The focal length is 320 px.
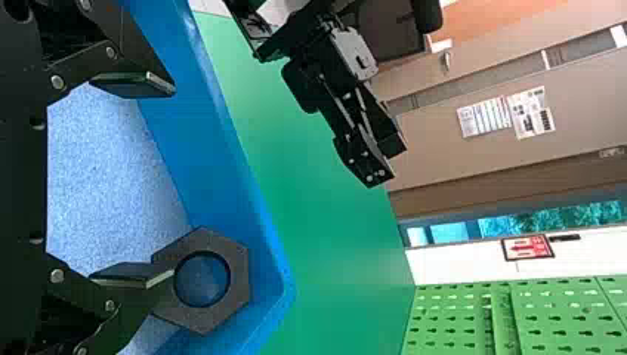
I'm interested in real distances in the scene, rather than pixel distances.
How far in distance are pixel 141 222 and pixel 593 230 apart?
1555 millimetres

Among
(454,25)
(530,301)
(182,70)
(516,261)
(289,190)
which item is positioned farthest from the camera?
(454,25)

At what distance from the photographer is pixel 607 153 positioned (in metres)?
1.889

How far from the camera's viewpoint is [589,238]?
1186 mm

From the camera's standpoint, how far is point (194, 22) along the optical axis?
0.316 meters

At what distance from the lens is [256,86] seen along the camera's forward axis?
55.9 centimetres

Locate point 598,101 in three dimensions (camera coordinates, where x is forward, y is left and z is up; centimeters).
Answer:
(183.4, -164.4, 46.0)

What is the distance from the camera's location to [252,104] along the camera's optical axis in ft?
1.762

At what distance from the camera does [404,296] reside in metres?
1.004

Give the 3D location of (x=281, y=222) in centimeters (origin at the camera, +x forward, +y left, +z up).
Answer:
(53.6, 5.6, -7.1)

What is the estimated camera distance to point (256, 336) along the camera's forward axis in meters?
0.298

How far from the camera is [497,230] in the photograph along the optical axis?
143.70 inches

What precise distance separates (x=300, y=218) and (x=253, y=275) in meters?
0.243

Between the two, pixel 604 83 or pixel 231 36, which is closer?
pixel 231 36

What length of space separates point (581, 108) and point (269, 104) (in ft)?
6.968

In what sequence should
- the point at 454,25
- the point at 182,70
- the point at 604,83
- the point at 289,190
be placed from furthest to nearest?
the point at 454,25 → the point at 604,83 → the point at 289,190 → the point at 182,70

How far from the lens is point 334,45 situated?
266 mm

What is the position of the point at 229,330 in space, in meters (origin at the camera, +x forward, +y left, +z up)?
(0.307, 0.082, -0.145)

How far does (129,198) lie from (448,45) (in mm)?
2319

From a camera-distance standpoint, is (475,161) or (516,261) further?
(475,161)

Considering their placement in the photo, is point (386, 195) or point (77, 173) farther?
point (386, 195)

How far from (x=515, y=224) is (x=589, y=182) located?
175.8 cm

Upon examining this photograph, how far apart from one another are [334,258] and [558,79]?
2025 mm
